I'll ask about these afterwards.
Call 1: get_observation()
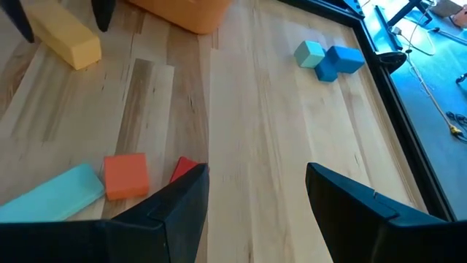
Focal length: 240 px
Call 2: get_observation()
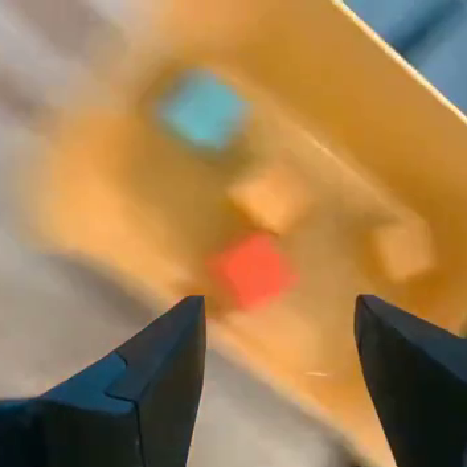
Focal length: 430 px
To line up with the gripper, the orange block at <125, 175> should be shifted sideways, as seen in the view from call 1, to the right.
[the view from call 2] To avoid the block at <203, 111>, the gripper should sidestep right.
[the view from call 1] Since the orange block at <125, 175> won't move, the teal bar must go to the right in the image to meet it.
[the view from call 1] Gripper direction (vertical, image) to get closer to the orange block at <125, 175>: down.
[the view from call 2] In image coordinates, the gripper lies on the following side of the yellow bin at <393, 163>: left.
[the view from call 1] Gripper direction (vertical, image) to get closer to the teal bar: down.
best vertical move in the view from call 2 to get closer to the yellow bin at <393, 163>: up
